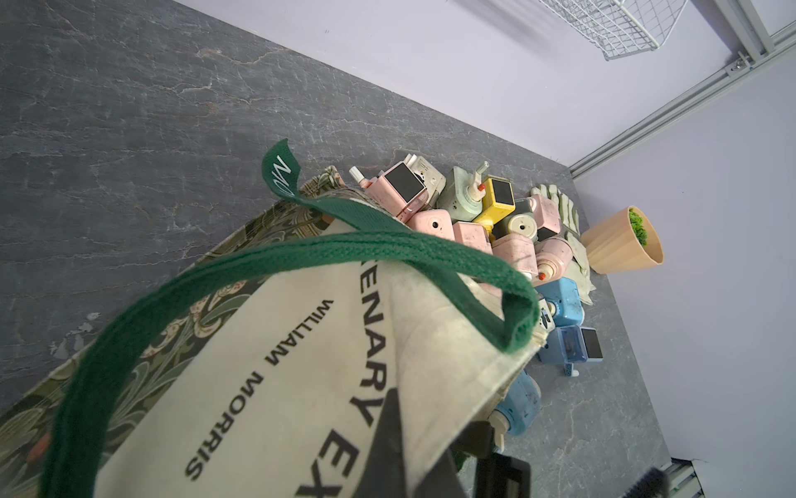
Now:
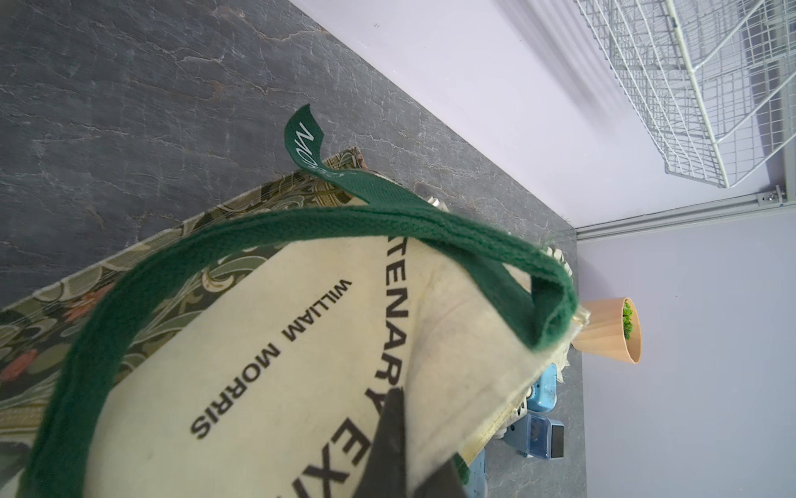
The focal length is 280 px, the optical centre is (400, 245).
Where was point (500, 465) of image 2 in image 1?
[545, 386]
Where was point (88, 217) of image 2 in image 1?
[137, 213]
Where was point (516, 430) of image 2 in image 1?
[550, 347]
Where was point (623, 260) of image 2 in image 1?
[621, 178]
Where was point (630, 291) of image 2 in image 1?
[636, 204]
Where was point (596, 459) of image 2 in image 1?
[654, 376]
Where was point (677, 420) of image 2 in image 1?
[720, 307]
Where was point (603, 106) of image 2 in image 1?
[540, 33]
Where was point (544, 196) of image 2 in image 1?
[524, 141]
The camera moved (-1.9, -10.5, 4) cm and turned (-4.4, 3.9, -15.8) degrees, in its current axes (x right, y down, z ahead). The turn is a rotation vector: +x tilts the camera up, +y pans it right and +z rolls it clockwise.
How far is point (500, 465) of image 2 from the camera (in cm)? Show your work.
Same point in image 1: (545, 386)
Lens distortion: small, but non-square pixels can throw off triangulation
Estimated depth ≈ 47.3 cm
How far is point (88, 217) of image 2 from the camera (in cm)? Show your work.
Same point in image 1: (137, 213)
Lens distortion: small
With the camera's turn undone = (137, 213) rotated by (4.4, -3.9, 15.8) degrees = (116, 108)
Shift in y = 108 - 217 = -109 px
Pixels from centre = 108 - 245 = -137 px
Depth = (focal length × move down - pixels from centre × move ahead) / shift = (280 × (-10.5) - (-137) × 4) / (-109) = (-2940 - (-548)) / (-109) = -2392 / (-109) = 21.9 cm
